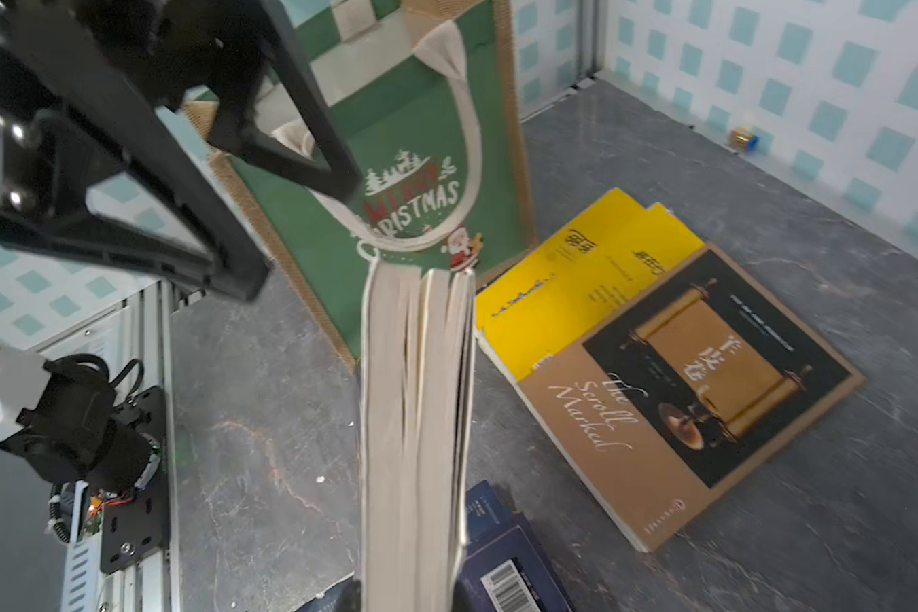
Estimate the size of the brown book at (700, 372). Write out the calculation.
Physical span ≈ 21.1 cm
Edges: (577, 472), (784, 306)
Span in the image = √((784 − 577)² + (472 − 306)²) = 265 px
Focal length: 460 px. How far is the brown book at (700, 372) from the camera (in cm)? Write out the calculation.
Distance from the camera = focal length × physical span ÷ span in the image = 460 × 21.1 ÷ 265 = 36.6 cm
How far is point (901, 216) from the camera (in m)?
0.43
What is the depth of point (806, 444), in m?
0.34
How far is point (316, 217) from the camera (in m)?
0.39
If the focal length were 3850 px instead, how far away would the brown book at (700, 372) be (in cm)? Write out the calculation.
Distance from the camera = focal length × physical span ÷ span in the image = 3850 × 21.1 ÷ 265 = 306.5 cm
